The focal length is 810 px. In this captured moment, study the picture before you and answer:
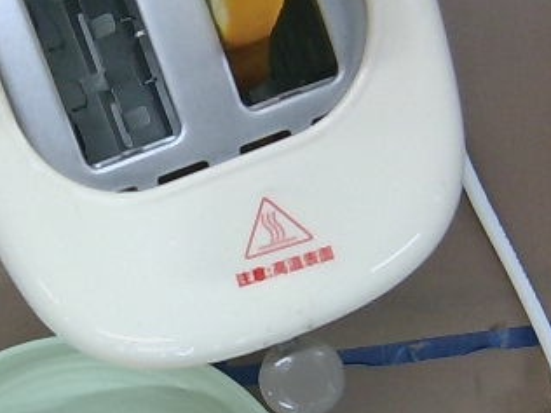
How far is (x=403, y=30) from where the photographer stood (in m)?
0.21

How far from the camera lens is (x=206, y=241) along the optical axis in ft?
0.66

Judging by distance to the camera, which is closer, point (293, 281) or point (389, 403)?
point (293, 281)

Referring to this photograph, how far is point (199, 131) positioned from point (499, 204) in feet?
0.70

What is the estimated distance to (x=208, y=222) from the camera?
201 millimetres

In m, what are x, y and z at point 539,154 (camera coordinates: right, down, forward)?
(0.117, -0.022, 0.381)

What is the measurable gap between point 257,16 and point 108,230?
6.2cm

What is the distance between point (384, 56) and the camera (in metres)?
0.21

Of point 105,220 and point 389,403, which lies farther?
point 389,403

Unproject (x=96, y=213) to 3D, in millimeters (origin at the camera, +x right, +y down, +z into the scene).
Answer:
(-44, 2, 198)

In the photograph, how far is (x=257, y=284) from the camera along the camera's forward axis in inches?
8.00

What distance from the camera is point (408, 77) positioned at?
0.21m

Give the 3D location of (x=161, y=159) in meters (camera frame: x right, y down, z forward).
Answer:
(-0.029, -0.012, 0.203)

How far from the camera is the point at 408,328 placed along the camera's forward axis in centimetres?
37.7

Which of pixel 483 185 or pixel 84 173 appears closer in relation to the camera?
pixel 84 173

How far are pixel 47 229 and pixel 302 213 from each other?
2.51 inches

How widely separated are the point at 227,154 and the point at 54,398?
0.19 metres

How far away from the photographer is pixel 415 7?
208 mm

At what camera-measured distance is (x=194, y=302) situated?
0.20 meters

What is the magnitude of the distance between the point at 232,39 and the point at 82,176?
0.166 feet
